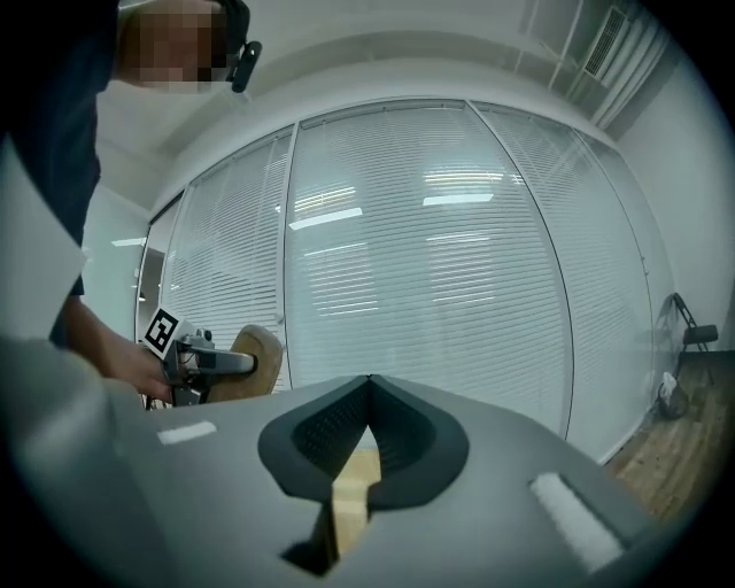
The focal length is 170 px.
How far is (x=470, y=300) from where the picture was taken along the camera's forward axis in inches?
21.21

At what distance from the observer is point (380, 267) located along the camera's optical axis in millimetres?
606

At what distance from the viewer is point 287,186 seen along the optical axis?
2.432 feet

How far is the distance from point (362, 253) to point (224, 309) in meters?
0.70

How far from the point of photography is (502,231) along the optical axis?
21.88 inches

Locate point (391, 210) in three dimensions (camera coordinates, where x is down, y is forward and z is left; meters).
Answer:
(-0.317, 0.639, -0.086)

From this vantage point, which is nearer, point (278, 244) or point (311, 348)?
point (311, 348)

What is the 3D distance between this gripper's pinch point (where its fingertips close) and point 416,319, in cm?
48.0

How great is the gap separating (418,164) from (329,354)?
2.866 feet

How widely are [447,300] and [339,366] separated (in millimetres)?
431

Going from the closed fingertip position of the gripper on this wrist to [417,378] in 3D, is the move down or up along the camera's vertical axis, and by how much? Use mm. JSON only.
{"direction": "down", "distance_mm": 231}

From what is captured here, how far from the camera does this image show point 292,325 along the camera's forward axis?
615 mm

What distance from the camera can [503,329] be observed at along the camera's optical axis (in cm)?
50.3

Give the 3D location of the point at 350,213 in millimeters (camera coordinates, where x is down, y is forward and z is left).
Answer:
(-318, 663, 73)

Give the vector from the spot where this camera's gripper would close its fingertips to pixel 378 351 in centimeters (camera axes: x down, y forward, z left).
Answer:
(14.7, 45.0, -3.8)

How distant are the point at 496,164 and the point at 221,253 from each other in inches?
57.69

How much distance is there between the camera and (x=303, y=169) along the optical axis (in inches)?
29.82

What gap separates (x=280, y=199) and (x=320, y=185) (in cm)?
21.1

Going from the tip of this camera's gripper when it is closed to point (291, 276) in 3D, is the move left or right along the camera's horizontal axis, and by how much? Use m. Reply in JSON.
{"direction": "left", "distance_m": 0.301}

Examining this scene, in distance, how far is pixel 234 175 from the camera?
2.888 feet

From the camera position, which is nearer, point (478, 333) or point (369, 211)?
point (478, 333)

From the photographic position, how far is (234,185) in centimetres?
85.2

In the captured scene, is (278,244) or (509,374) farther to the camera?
(278,244)

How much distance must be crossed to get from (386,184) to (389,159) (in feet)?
0.55

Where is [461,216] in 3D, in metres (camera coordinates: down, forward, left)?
(-0.290, 0.593, -0.354)
